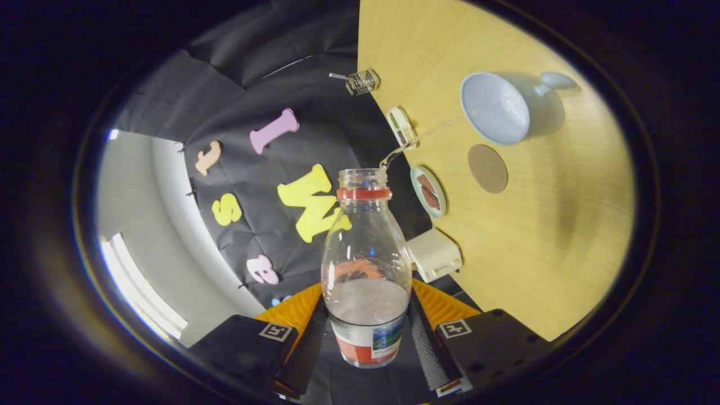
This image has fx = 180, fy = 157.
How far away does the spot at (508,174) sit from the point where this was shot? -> 18.4 cm
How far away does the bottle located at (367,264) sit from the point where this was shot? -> 9.6 cm
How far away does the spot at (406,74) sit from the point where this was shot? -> 27.5 cm
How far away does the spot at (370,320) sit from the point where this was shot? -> 9.2 cm
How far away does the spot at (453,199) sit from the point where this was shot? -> 43.3 cm
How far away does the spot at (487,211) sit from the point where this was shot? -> 28.4 cm
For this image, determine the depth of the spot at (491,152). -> 19.8 cm
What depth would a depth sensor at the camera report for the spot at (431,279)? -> 52.2 cm
